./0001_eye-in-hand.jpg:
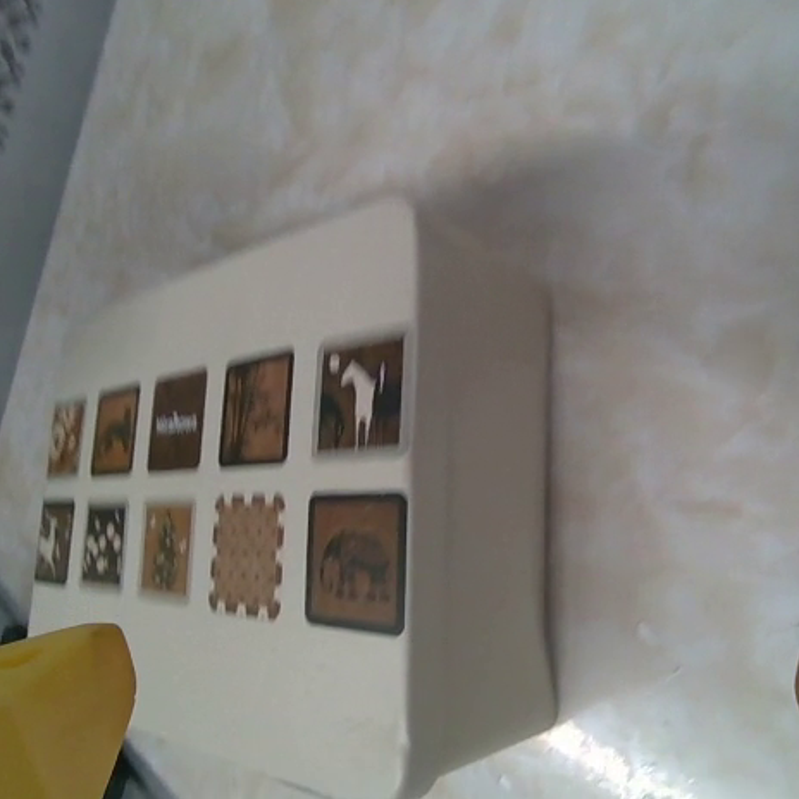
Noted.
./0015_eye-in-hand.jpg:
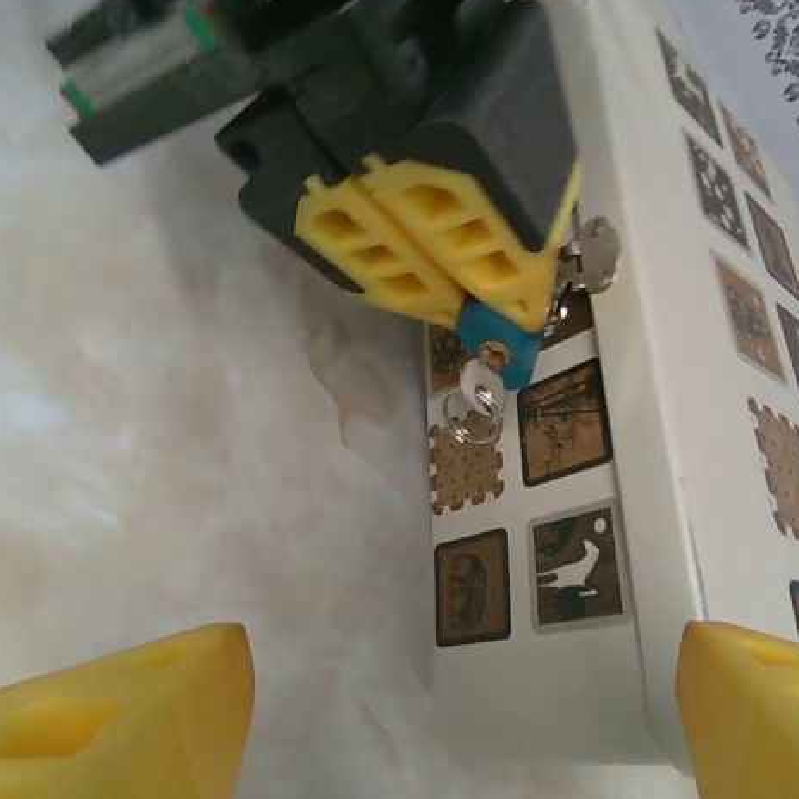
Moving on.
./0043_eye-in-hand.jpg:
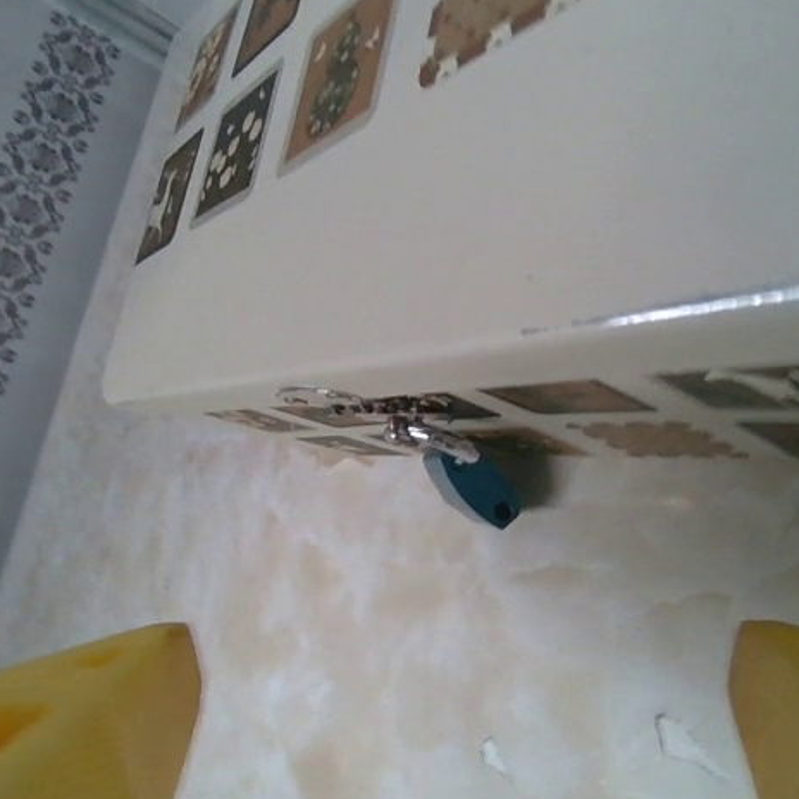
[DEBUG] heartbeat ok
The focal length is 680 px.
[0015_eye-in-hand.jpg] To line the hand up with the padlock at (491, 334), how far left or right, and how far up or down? right 0.7 centimeters, then up 1.6 centimeters
